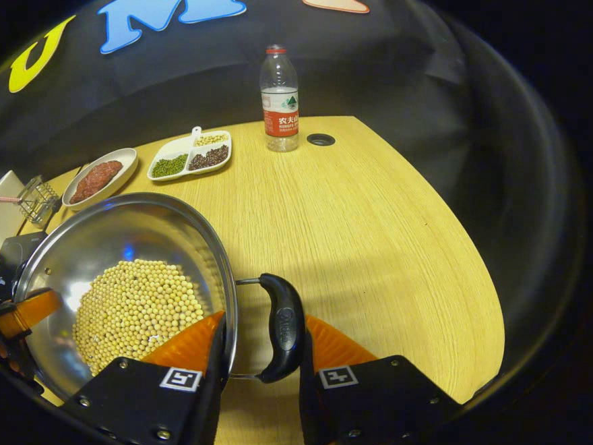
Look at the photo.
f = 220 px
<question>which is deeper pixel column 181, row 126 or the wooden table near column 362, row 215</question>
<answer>Pixel column 181, row 126 sits farther back.</answer>
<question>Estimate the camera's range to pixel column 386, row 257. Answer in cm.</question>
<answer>Pixel column 386, row 257 sits about 21.5 cm away.</answer>
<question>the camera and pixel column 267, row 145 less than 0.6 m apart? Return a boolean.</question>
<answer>true</answer>
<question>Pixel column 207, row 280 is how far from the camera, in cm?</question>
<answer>Close to 16.6 cm.</answer>
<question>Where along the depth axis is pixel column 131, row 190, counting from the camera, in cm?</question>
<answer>The depth is 30.4 cm.</answer>
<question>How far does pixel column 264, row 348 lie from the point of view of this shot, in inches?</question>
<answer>That's 5.9 in.</answer>
